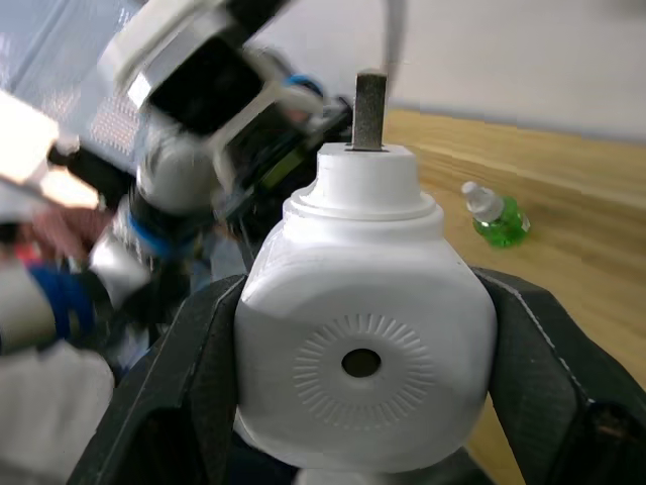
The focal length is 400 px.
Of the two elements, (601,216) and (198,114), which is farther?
(601,216)

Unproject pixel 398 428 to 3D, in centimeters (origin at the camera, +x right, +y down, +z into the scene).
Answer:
(1.7, 4.2, 8.7)

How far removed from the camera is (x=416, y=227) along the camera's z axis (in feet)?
0.259

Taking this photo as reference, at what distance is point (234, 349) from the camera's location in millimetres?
83

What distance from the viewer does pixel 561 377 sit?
6.1 cm

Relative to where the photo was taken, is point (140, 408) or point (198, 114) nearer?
point (140, 408)

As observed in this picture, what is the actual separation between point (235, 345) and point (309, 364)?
0.052ft

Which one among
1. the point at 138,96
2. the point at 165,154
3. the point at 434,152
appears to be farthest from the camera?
the point at 434,152

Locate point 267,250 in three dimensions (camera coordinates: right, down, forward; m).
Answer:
(-0.012, 0.002, 0.089)

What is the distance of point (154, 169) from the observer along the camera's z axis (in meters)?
0.256

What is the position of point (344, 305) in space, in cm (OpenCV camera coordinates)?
(0.4, 1.3, 7.7)

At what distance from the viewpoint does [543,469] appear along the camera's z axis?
0.065 metres

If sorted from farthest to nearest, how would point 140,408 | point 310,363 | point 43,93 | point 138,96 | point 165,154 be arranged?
1. point 43,93
2. point 165,154
3. point 138,96
4. point 310,363
5. point 140,408

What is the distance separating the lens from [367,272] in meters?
0.075

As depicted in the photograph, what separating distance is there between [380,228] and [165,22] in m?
0.101

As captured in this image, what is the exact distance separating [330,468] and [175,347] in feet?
0.160

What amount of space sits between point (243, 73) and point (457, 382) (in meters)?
0.127

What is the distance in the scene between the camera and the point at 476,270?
0.310 feet

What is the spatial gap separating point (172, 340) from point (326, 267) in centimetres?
3.1

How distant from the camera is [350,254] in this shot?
0.077 m

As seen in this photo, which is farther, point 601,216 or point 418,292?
point 601,216

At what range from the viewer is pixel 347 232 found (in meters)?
0.078

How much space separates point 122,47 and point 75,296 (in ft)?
0.826
